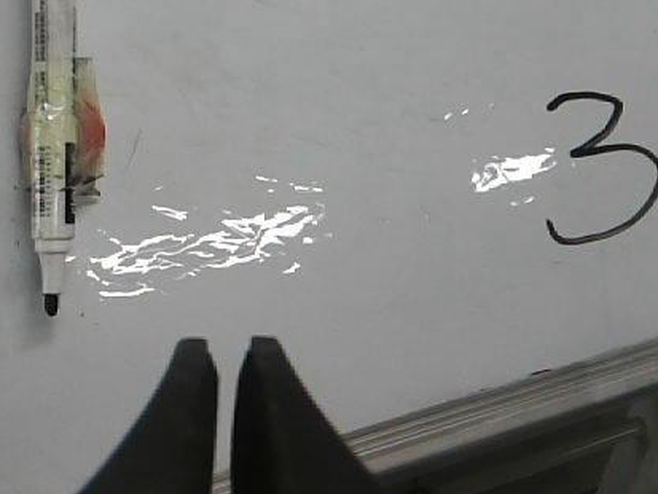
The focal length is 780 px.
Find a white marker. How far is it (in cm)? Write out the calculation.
Location: (53, 107)
Endpoints: (22, 115), (100, 112)
Size in the image = √((100 − 22)² + (115 − 112)²) = 78 px
True size ≈ 2.7 cm
Depth = focal length × true size / size in the image = 780 × 2.7 / 78 = 27.0 cm
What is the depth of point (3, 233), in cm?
28.2
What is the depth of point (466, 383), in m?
0.322
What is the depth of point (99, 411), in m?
0.286
